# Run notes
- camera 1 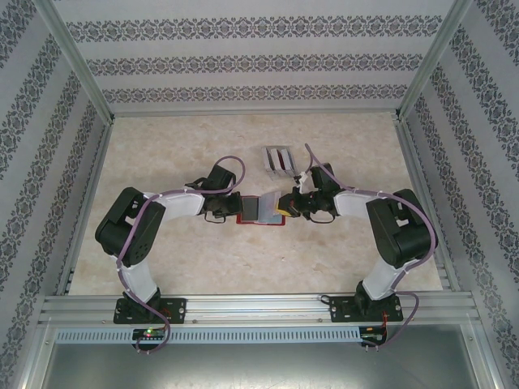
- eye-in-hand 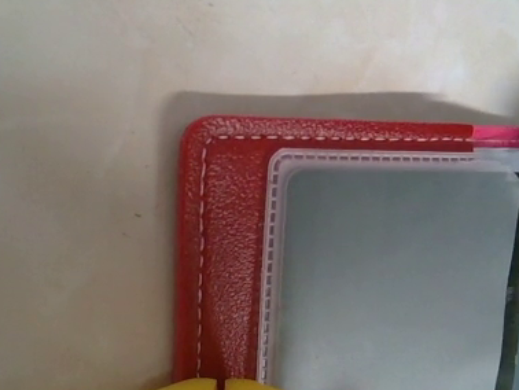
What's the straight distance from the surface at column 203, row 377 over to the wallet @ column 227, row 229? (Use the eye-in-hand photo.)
~2.5 centimeters.
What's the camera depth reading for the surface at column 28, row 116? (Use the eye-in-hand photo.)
~7.4 centimeters.
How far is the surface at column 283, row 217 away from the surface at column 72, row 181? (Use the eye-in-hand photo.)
~3.6 centimeters.
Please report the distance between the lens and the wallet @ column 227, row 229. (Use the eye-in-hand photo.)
~8.9 centimeters.
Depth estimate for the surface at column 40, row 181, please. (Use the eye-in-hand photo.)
~7.6 centimeters.
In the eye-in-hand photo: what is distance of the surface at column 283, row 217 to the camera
~9.3 centimeters.
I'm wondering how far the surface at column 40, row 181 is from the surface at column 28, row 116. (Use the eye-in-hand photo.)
~1.0 centimeters.
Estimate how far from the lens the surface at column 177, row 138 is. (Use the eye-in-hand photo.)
~8.6 centimeters.
